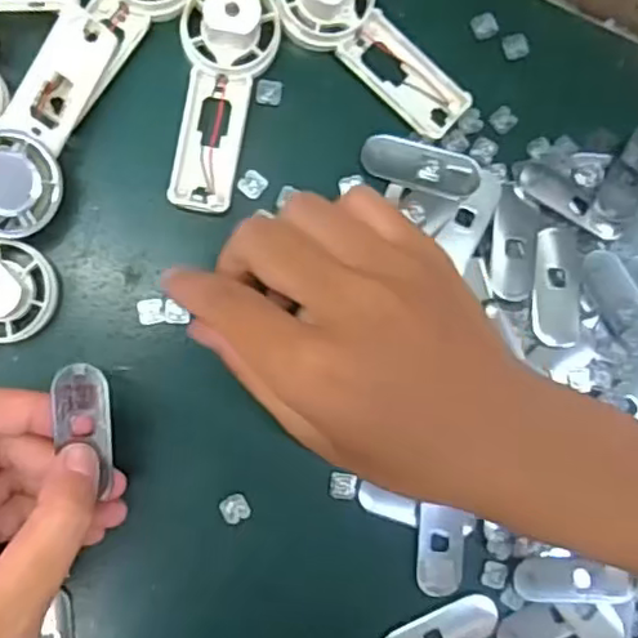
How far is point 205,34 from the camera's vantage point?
289 mm

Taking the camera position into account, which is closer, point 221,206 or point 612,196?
point 221,206

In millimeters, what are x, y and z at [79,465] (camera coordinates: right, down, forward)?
(-78, 48, 236)

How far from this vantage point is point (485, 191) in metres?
0.32

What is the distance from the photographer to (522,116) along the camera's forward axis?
32.5 centimetres

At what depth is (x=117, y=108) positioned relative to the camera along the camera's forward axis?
29.7 cm

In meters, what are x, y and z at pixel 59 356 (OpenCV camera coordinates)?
(-0.105, 0.015, 0.292)

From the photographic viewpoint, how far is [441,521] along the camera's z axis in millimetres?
316

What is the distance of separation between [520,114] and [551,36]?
3.7cm

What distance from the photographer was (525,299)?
0.32 m

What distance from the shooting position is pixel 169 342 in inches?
11.83

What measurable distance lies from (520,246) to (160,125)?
15.9 cm

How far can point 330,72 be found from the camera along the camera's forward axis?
312 millimetres

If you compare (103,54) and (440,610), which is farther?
(440,610)

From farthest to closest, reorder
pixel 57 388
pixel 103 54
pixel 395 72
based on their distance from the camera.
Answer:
1. pixel 395 72
2. pixel 103 54
3. pixel 57 388

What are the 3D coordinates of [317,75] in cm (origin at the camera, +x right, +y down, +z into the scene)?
(-0.1, -10.3, 31.2)

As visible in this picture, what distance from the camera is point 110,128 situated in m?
0.30

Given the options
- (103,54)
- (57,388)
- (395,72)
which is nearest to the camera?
(57,388)

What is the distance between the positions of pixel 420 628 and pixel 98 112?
0.820 ft

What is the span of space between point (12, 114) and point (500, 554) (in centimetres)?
26.0

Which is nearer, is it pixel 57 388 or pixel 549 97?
pixel 57 388

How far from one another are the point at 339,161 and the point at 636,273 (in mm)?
131

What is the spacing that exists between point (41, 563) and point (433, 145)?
0.726ft
